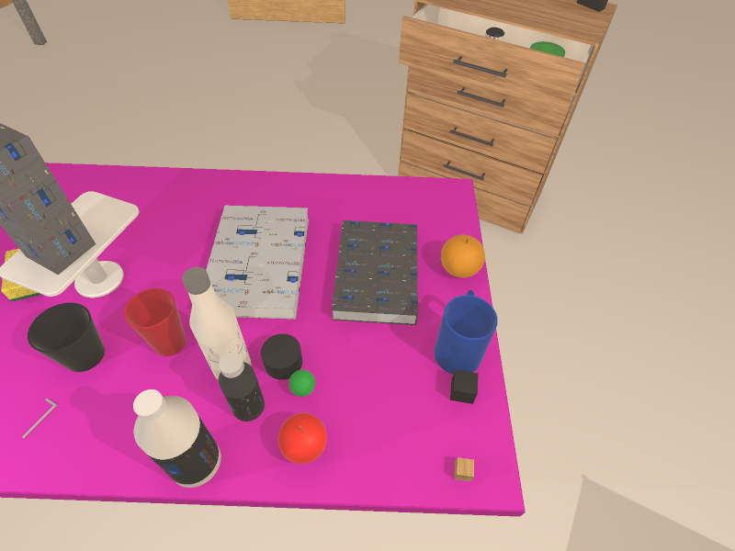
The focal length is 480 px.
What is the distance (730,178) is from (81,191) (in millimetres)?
2496

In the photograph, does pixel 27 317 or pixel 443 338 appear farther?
pixel 27 317

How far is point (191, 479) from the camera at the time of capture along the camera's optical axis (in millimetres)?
632

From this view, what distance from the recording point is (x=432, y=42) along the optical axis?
1.417 metres

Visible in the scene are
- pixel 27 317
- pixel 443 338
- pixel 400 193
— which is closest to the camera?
pixel 443 338

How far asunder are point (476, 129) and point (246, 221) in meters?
1.038

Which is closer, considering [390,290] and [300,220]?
[390,290]

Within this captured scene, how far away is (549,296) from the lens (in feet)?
5.654

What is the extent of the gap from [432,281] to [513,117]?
932 mm

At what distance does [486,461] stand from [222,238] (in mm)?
585

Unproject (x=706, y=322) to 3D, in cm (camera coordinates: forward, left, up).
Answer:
(166.9, -116.6, -16.3)

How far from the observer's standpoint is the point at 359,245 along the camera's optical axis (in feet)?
2.930

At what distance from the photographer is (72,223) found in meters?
0.717

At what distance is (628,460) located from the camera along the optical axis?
4.504 ft

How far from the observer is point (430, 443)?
0.701 metres

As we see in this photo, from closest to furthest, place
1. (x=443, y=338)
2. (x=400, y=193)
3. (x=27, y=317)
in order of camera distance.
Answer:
(x=443, y=338), (x=27, y=317), (x=400, y=193)

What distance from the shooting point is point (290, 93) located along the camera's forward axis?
2480 millimetres

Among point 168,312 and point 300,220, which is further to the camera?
point 300,220

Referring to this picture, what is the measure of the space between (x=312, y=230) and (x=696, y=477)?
1275mm

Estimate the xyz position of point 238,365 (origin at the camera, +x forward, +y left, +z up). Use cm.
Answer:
(61.9, 16.5, -11.4)

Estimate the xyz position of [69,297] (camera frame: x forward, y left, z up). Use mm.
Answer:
(843, 518, -38)

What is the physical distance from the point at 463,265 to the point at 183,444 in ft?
1.699

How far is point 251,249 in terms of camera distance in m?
0.879
